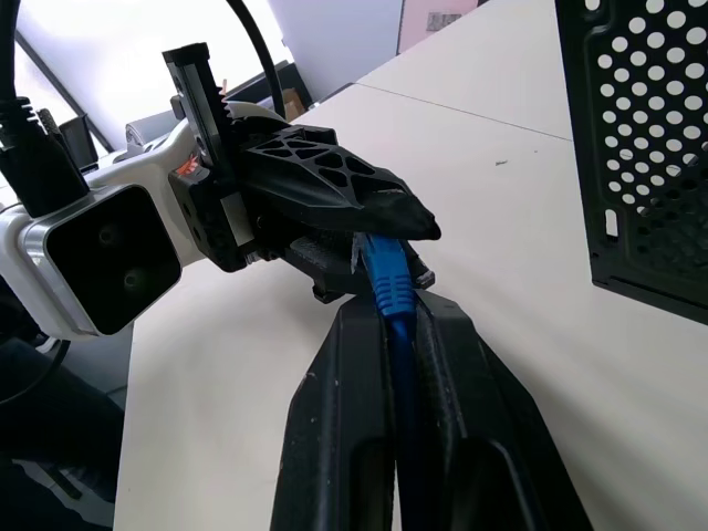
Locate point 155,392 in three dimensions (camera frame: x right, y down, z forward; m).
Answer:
(-0.139, 0.091, 0.313)

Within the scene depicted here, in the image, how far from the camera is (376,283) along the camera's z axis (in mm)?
91

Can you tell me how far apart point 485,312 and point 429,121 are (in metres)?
0.269

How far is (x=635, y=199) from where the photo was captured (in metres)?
0.164

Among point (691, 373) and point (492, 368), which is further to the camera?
point (691, 373)

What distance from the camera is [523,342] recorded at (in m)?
0.217

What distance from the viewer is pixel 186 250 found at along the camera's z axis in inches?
7.20

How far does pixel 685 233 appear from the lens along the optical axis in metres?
0.161

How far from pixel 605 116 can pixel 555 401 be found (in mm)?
118

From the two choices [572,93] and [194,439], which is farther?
[194,439]

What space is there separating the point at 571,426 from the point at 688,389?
0.151ft

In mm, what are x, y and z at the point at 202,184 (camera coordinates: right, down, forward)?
(-48, -27, 145)

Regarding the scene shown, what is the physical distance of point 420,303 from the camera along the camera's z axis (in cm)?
8.5

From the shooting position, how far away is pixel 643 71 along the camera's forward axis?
12.8cm

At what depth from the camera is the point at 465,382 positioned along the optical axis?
6.4 centimetres

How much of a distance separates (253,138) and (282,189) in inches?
1.37

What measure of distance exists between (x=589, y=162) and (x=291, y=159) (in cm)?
11.5

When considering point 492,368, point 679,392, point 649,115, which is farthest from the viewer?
point 679,392

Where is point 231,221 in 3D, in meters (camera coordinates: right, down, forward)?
(-0.042, -0.016, 0.156)

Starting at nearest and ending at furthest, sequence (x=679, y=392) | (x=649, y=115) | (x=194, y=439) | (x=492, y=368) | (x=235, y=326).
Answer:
1. (x=492, y=368)
2. (x=649, y=115)
3. (x=679, y=392)
4. (x=194, y=439)
5. (x=235, y=326)

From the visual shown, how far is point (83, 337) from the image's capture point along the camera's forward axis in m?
0.142

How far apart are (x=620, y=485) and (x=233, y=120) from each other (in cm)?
19.1

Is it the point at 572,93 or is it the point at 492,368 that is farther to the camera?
the point at 572,93
